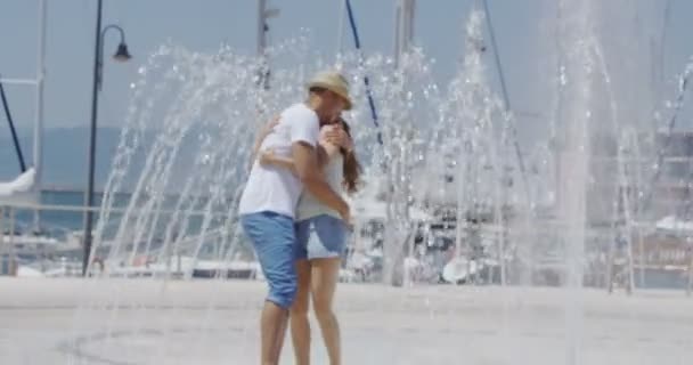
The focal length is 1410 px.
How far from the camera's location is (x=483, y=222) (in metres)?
17.0

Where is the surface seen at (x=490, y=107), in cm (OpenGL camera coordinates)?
(129, 67, -1263)

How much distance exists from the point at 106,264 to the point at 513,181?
221 inches

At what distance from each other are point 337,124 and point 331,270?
54cm

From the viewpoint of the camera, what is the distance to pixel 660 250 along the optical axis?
1595 centimetres

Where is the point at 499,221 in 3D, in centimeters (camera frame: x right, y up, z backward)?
(153, -39, -1409)

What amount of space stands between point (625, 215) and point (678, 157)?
623 cm

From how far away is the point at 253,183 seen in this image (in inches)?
200

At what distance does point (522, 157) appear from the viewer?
15203mm

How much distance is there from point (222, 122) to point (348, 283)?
2323 mm

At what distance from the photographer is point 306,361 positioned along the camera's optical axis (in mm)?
5199

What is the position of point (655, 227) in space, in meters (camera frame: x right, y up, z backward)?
(3.96, -0.58, -18.05)

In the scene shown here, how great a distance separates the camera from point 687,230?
17594 mm

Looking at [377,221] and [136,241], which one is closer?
[136,241]

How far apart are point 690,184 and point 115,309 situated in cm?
1464

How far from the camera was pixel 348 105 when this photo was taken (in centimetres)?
523

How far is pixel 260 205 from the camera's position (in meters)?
5.02

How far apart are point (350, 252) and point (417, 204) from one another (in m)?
1.12

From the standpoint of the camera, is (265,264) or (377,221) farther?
(377,221)

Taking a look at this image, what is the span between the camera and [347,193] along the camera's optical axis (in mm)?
5551

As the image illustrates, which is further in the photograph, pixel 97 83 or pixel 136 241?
pixel 97 83

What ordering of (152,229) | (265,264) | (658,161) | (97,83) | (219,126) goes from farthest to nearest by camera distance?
(97,83) → (658,161) → (152,229) → (219,126) → (265,264)

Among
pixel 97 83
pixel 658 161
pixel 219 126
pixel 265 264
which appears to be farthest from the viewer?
pixel 97 83
